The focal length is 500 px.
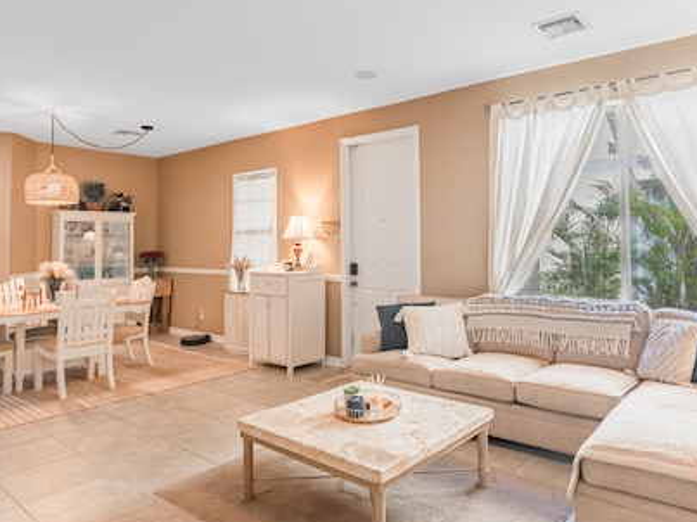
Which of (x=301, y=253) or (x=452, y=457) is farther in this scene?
(x=301, y=253)

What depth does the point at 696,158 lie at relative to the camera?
3.22 m

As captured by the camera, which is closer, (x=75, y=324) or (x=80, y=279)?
(x=75, y=324)

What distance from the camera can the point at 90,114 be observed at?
5.35 meters

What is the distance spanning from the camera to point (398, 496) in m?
2.72

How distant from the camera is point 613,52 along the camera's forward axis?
3.53 m

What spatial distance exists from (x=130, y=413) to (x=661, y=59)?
15.7ft

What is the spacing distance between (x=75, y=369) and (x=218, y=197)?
268 cm

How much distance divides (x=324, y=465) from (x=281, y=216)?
4092 mm

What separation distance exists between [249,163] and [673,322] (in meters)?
5.01

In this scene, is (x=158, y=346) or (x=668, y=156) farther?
(x=158, y=346)

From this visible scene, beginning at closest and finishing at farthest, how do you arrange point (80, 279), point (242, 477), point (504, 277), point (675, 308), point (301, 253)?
point (242, 477) < point (675, 308) < point (504, 277) < point (301, 253) < point (80, 279)

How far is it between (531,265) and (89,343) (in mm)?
3960

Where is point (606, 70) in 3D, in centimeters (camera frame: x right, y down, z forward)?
(196, -145, 359)

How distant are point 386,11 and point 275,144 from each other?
3.34 metres

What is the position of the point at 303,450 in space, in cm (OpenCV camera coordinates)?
(-20, 86, 238)

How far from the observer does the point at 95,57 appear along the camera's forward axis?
147 inches

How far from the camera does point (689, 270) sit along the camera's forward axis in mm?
3357

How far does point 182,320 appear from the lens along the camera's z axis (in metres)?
7.52

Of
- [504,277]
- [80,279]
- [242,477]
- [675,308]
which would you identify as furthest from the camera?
[80,279]

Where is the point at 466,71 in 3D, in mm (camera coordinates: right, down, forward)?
(984, -1583, 3995)

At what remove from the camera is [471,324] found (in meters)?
3.91

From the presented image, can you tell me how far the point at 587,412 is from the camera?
2865mm
